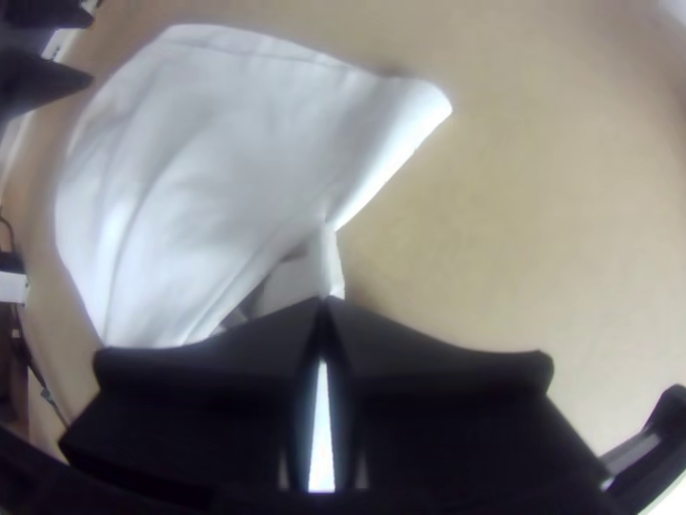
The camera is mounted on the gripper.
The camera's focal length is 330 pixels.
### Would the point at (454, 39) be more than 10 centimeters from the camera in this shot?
yes

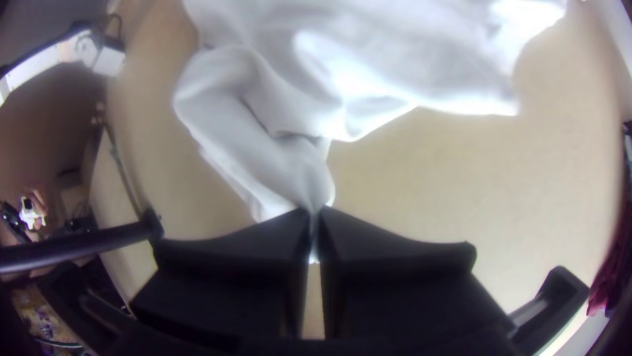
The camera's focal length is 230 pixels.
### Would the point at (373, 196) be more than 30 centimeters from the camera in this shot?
no

